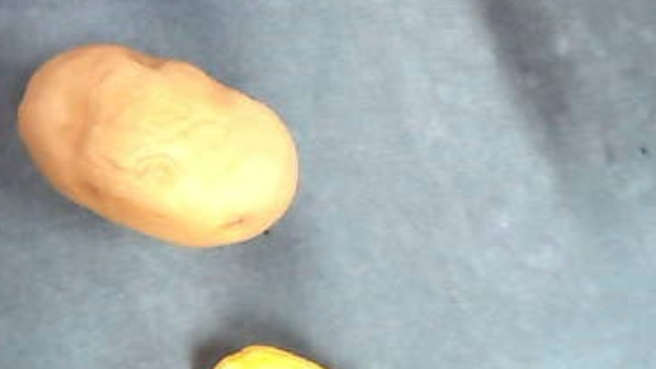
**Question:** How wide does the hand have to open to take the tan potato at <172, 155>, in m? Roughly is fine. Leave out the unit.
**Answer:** 0.06

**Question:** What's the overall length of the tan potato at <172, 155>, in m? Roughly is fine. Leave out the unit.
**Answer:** 0.09

